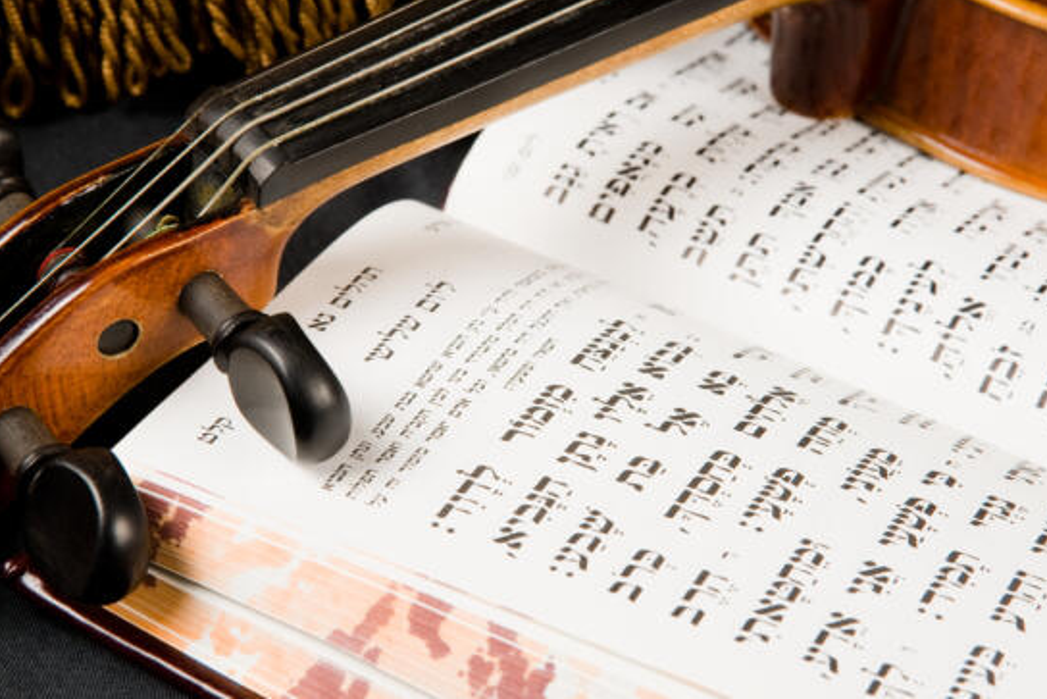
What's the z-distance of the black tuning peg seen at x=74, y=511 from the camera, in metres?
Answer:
0.321
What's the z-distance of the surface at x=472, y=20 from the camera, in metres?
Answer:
0.377
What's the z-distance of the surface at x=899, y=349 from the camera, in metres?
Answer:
0.396
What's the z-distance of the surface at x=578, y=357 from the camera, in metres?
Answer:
0.372
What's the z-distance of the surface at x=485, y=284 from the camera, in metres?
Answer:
0.389
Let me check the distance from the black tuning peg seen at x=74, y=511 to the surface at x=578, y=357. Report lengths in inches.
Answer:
3.8
